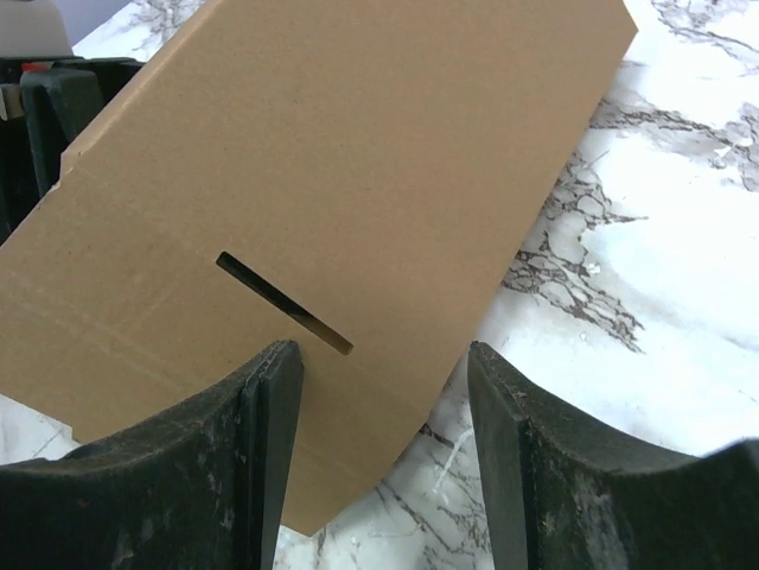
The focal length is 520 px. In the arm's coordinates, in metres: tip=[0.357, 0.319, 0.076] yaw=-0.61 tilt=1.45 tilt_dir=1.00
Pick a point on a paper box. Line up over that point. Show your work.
Paper box: at (321, 157)
Where the gripper would land: (411, 389)
Offset right in the image ≈ -0.007 m
Offset up in the image ≈ 0.047 m
Image right, in the arm's axes = (cos(yaw), sin(yaw)) = (cos(-0.61), sin(-0.61)) = (0.820, -0.573)
Image up, in the arm's axes = (-sin(yaw), cos(yaw)) = (0.573, 0.820)
Move = offset right · image right + offset up · image up = -0.007 · (0.820, -0.573) + 0.047 · (0.573, 0.820) = (0.021, 0.043) m
Goal = tip + move = (0.357, 0.319) + (0.021, 0.043) = (0.378, 0.362) m
Length of the move = √(0.021² + 0.043²) = 0.048 m
Lined up to begin with (within 0.02 m)? 0.048 ≥ 0.02, so no
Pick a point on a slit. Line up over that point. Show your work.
Slit: at (228, 261)
Where the gripper would land: (411, 389)
Offset right in the image ≈ -0.036 m
Offset up in the image ≈ 0.020 m
Image right, in the arm's axes = (cos(yaw), sin(yaw)) = (cos(-0.61), sin(-0.61)) = (0.820, -0.573)
Image up, in the arm's axes = (-sin(yaw), cos(yaw)) = (0.573, 0.820)
Move = offset right · image right + offset up · image up = -0.036 · (0.820, -0.573) + 0.020 · (0.573, 0.820) = (-0.018, 0.037) m
Goal = tip + move = (0.357, 0.319) + (-0.018, 0.037) = (0.339, 0.356) m
Length of the move = √((-0.018)² + 0.037²) = 0.041 m
Lined up to begin with (within 0.02 m)? 0.041 ≥ 0.02, so no
